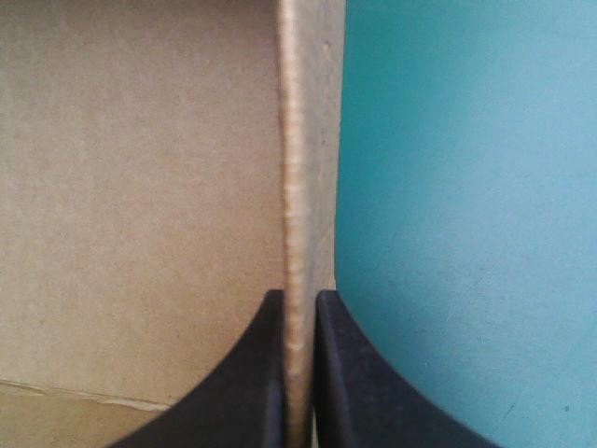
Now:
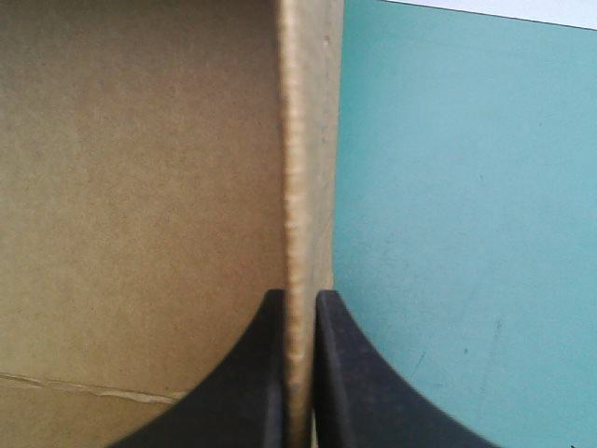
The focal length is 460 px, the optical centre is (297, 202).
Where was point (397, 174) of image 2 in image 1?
[497, 189]
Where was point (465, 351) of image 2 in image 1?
[566, 408]
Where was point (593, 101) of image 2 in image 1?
out of view
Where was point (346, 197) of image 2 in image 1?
[434, 212]
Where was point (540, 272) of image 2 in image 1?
out of view
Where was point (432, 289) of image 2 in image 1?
[530, 330]
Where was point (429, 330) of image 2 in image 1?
[523, 378]
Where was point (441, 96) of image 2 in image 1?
[559, 99]
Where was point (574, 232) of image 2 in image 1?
out of view
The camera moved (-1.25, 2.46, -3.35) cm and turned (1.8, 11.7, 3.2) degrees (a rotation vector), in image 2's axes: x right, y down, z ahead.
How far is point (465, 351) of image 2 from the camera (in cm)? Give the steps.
Same point in image 1: (566, 408)
Lens distortion: small
Corrected for the turn = (566, 408) rotated by (-1.8, -11.7, -3.2) degrees = (465, 394)
Parallax in y = 394 - 351 = 43 px
Pixels from centre = 394 - 202 = 192 px
Depth = (focal length × move down - pixels from centre × move ahead) / parallax = (460 × 2.46 - 192 × (-3.35)) / 43 = (1131.6 - (-643.2)) / 43 = 1774.8 / 43 = 41.3 cm
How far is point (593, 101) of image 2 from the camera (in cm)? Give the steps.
Same point in image 1: out of view, so can't triangulate
Depth by eye ≈ 48.4 cm
